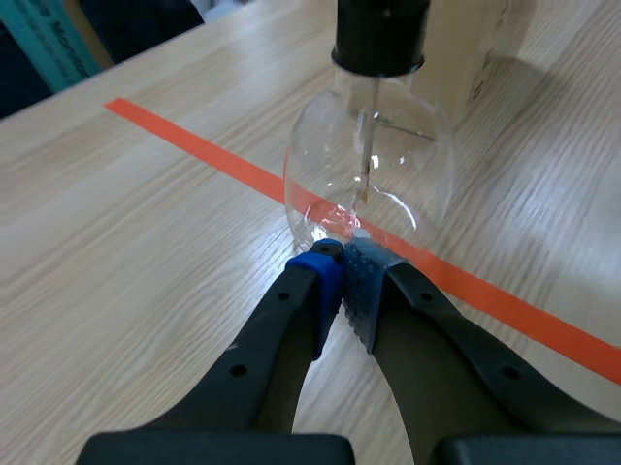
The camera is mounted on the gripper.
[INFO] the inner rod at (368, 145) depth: 175 millimeters.
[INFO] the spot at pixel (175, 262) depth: 245 millimeters.
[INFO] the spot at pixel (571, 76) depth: 360 millimeters.
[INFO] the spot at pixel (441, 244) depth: 242 millimeters.
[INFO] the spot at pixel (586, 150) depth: 291 millimeters.
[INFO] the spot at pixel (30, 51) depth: 414 millimeters.
